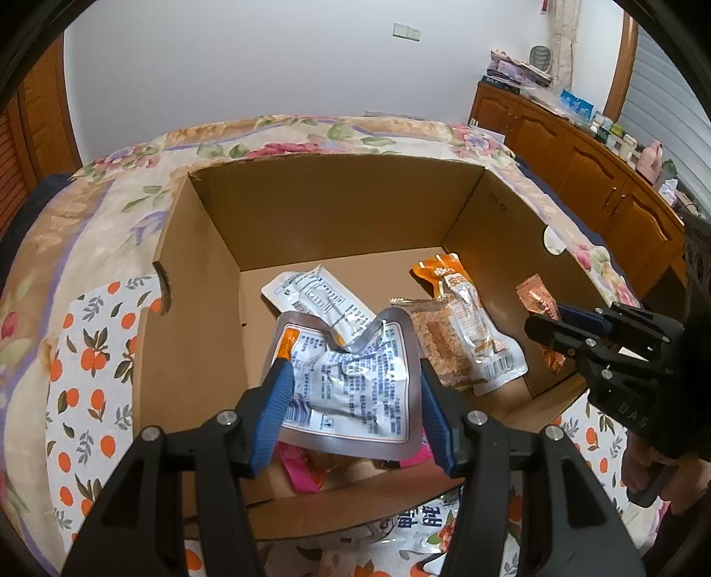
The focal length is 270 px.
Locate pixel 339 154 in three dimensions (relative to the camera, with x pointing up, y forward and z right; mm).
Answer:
(121, 214, -12)

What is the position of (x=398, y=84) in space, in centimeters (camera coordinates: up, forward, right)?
(126.3, 126.1, 27.3)

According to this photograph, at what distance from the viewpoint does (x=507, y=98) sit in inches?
44.83

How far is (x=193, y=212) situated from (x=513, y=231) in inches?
11.64

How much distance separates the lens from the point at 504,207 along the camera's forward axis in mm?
247

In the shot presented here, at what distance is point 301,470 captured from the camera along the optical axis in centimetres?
14.6

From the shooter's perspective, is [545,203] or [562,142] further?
[562,142]

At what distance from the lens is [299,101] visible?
122.2 centimetres

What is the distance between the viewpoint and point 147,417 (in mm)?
77

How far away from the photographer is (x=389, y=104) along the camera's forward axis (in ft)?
4.49

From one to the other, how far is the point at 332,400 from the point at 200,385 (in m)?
0.08

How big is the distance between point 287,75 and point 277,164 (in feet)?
4.58

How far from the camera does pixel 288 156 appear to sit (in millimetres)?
202

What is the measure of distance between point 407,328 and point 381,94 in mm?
1702

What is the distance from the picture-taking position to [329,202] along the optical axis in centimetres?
25.0

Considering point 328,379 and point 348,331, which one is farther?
point 348,331

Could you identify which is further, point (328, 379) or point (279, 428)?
point (328, 379)
